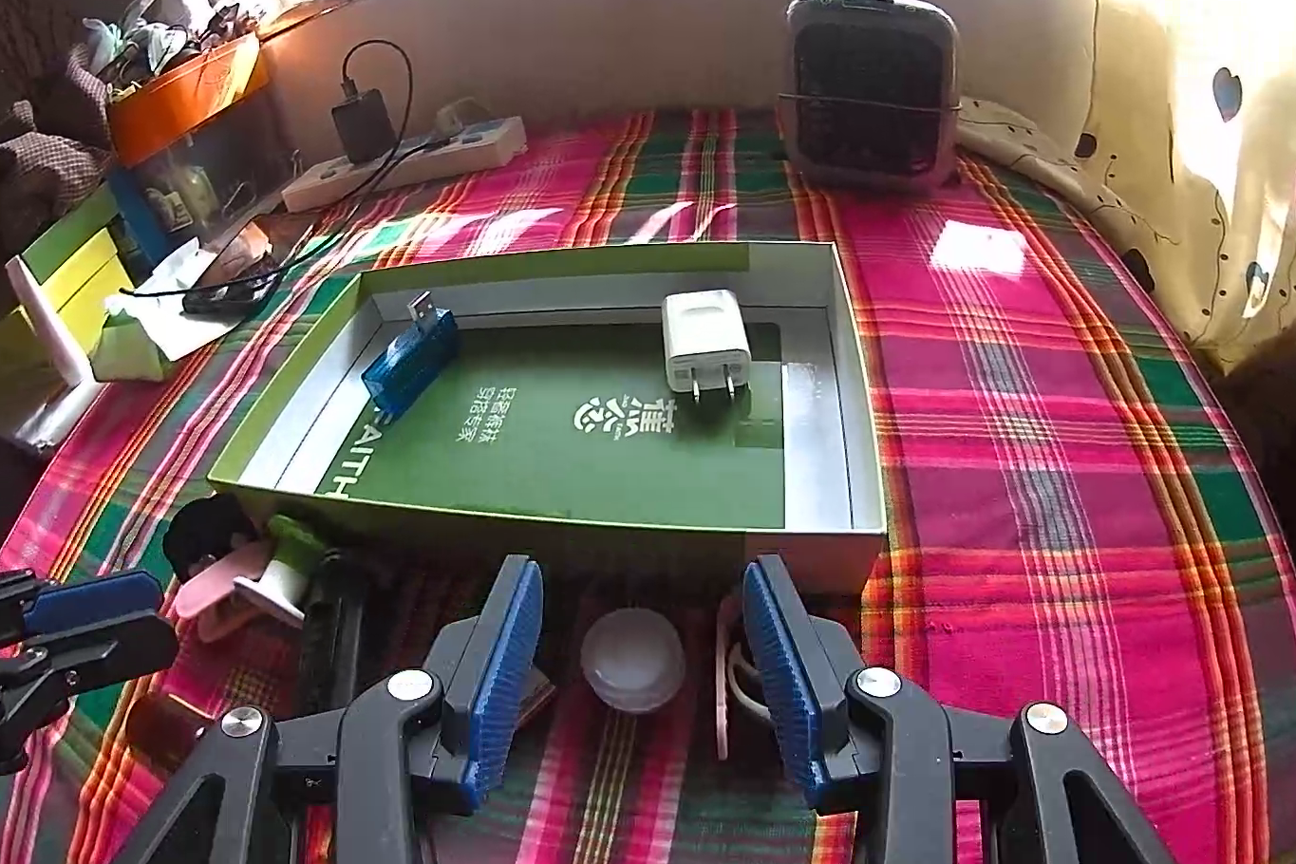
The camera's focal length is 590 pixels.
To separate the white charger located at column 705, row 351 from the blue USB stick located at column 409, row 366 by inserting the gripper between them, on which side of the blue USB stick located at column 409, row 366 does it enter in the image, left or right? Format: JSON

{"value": "right"}

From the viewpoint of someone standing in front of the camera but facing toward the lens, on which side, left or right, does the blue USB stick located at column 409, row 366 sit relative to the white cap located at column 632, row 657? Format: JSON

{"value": "right"}

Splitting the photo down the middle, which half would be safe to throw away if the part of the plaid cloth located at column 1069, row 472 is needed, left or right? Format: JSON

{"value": "left"}

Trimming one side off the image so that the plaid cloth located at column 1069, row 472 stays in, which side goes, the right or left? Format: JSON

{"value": "left"}

